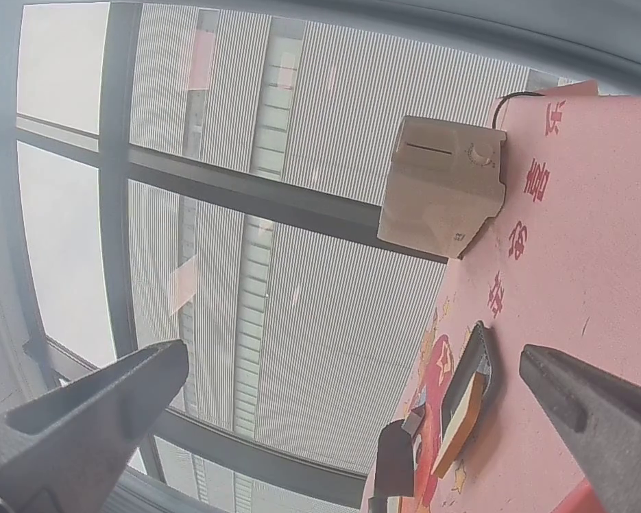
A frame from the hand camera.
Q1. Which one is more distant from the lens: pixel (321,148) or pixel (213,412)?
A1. I think pixel (213,412).

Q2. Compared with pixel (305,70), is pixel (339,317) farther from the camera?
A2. yes

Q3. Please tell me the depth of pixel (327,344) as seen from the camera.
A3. It's roughly 1.42m from the lens.

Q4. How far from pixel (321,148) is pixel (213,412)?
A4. approx 1.52m

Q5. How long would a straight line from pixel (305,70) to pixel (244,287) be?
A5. About 0.84m.

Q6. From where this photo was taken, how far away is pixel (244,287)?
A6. It's roughly 1.39m from the lens.

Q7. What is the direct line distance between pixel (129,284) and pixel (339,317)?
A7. About 0.99m, straight-line.

